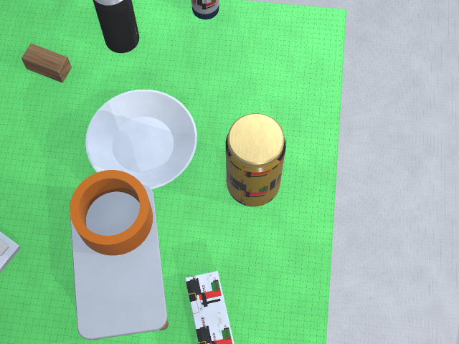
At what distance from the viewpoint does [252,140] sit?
925 mm

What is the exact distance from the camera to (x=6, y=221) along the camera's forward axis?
3.438ft

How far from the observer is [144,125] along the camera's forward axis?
1.098 meters

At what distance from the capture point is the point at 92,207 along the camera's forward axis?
3.226 ft

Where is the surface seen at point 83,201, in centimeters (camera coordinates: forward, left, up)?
(95.1, 18.5, -3.8)

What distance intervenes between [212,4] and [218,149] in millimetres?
229

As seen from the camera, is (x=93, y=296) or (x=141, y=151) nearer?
(x=93, y=296)

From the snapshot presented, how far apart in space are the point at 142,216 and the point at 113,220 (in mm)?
66

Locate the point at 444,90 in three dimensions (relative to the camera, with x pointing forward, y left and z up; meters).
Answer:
(2.045, -0.586, 0.222)

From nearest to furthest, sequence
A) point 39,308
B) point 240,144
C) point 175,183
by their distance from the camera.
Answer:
1. point 240,144
2. point 39,308
3. point 175,183

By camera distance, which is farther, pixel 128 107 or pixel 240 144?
pixel 128 107

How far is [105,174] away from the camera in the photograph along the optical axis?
94.9cm

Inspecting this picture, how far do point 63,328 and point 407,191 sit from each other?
3.845 ft

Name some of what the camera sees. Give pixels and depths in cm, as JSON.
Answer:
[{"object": "jar", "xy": [254, 159], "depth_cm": 91.5}, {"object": "plate", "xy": [142, 137], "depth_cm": 109.1}]

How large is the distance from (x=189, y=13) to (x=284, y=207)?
0.352m

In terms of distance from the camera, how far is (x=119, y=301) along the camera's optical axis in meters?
0.936

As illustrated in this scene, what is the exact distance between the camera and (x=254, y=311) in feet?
3.273

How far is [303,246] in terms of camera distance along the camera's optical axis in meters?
1.031
